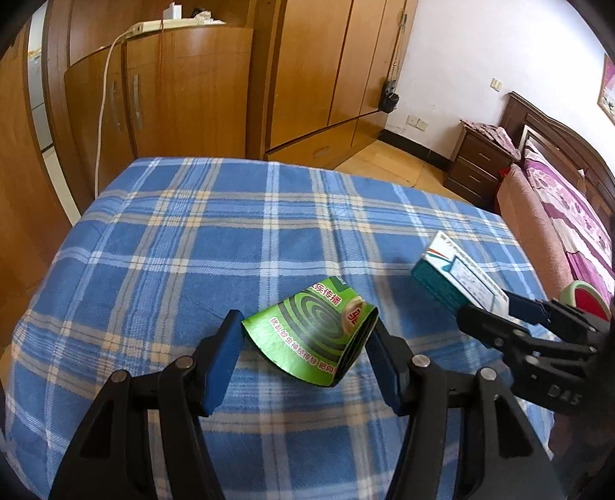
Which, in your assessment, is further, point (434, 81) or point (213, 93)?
point (434, 81)

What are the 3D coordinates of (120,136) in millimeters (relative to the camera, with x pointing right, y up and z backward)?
(-487, 299, -435)

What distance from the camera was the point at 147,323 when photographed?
123 mm

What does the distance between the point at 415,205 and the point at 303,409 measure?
24.4 cm

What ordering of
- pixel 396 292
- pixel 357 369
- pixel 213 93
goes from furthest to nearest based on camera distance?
1. pixel 213 93
2. pixel 396 292
3. pixel 357 369

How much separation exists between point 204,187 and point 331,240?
136mm

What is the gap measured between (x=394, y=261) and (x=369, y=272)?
0.029 metres

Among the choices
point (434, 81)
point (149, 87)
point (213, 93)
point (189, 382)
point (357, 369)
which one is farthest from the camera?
point (434, 81)

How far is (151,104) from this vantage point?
41.1 centimetres

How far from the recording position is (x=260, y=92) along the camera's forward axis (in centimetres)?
57.4

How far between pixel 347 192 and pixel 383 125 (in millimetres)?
1978

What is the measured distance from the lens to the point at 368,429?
0.104 m

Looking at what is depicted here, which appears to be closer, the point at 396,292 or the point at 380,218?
the point at 396,292

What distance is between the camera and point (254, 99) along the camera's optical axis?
594 millimetres

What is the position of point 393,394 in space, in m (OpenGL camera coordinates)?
(0.028, -0.047, -0.065)

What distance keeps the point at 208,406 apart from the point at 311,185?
0.736 ft

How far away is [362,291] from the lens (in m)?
0.168

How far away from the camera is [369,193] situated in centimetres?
25.9

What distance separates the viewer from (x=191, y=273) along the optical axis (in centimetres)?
15.5

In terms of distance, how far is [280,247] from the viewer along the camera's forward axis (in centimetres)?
18.4

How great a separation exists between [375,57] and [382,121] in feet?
2.650

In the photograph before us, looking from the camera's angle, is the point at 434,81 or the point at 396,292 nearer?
the point at 396,292

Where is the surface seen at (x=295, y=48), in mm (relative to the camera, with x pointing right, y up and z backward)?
(-33, 591, -525)
